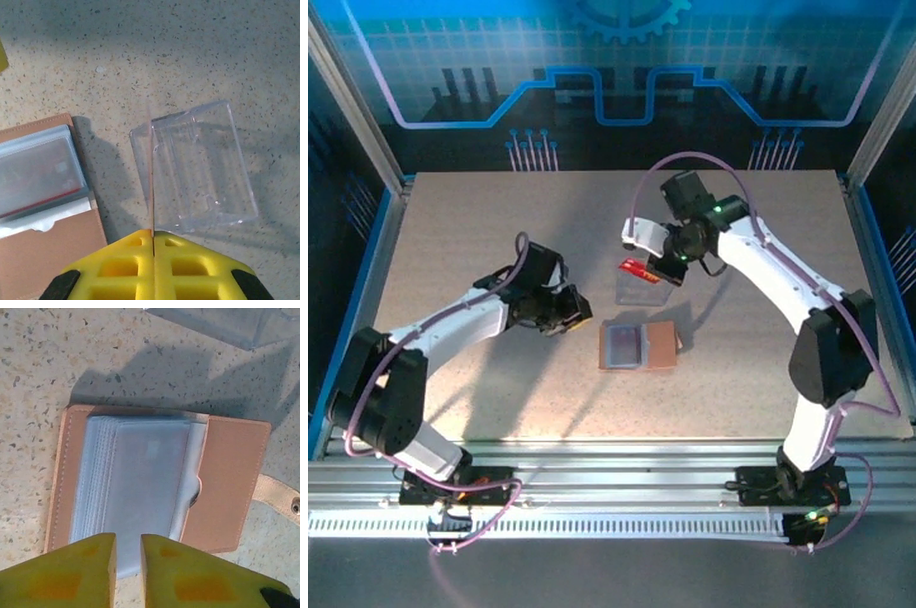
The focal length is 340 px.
distance from fingertips to the card holder near (232, 481): 16.5 centimeters
